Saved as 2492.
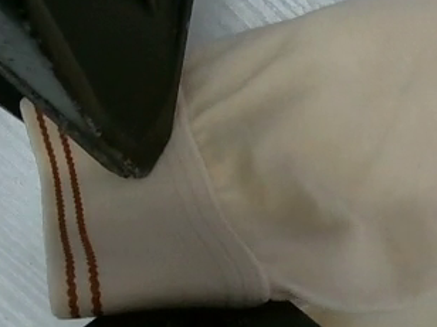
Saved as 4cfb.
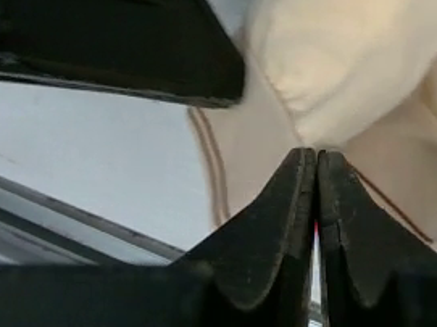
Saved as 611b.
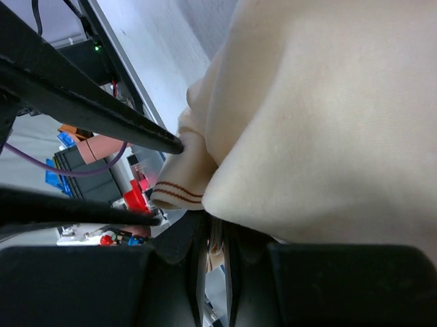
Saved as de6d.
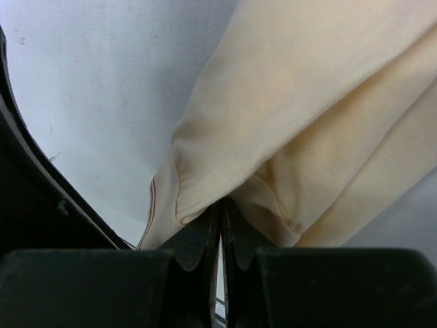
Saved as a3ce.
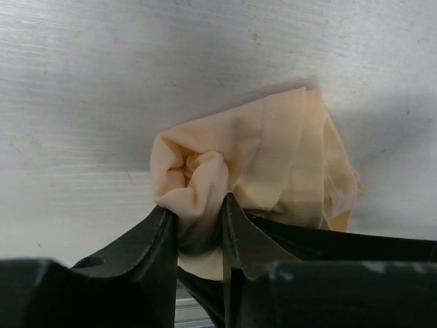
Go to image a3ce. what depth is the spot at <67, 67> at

around 0.116 meters

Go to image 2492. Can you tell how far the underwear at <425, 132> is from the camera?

around 0.144 meters

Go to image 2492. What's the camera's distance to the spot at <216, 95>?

around 0.149 meters

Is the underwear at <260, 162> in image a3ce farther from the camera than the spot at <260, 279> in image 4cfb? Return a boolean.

true

